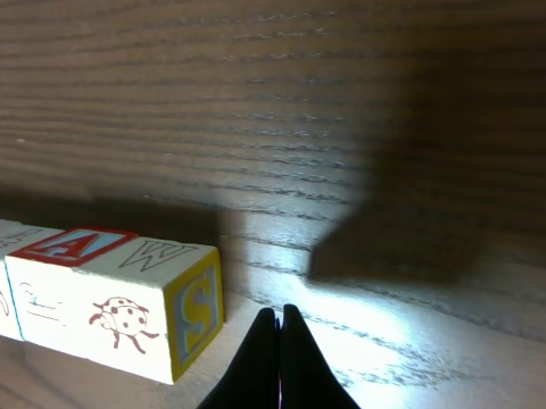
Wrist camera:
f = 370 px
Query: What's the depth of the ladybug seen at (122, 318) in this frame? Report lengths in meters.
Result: It's roughly 0.099 meters from the lens.
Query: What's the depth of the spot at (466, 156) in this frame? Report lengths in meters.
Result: It's roughly 0.087 meters from the lens.
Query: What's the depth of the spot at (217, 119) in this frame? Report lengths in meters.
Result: It's roughly 0.107 meters from the lens.
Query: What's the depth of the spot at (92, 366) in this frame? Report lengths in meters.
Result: It's roughly 0.159 meters from the lens.
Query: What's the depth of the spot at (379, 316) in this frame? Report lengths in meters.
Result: It's roughly 0.105 meters from the lens.
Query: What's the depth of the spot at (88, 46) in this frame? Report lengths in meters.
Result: It's roughly 0.117 meters from the lens.
